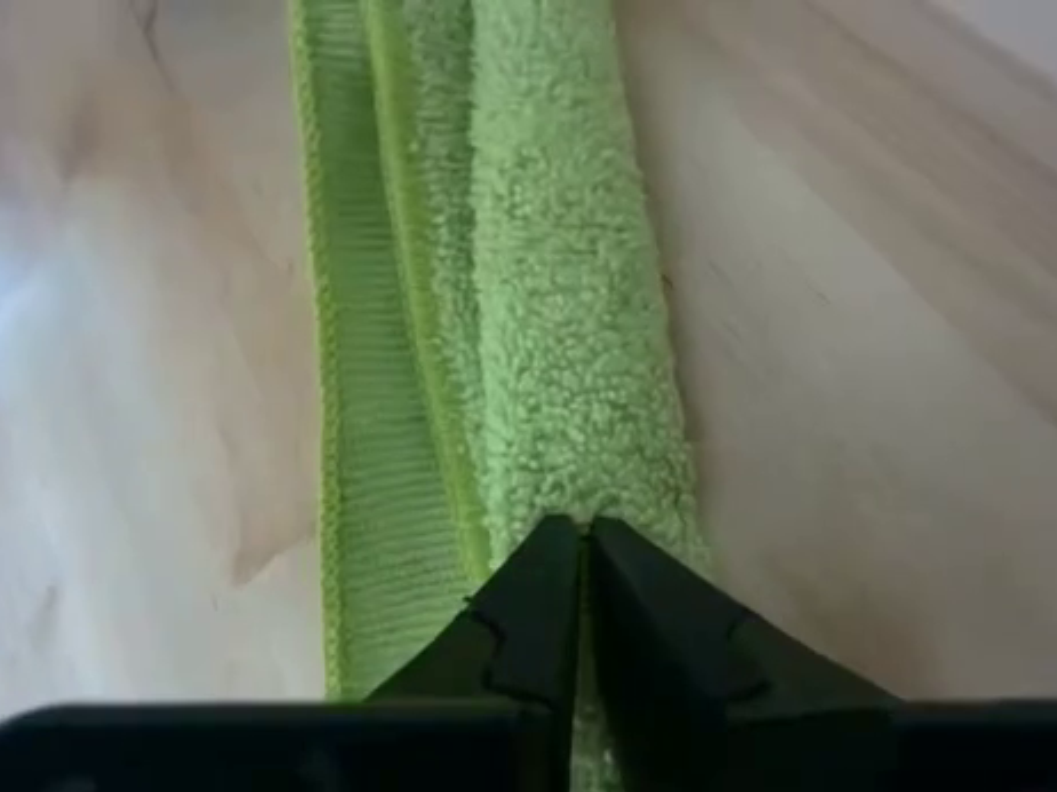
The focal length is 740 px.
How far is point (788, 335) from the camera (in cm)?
12.0
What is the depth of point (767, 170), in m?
0.126
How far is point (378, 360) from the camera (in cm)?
12.9
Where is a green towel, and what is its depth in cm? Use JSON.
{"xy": [499, 378], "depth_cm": 11.3}
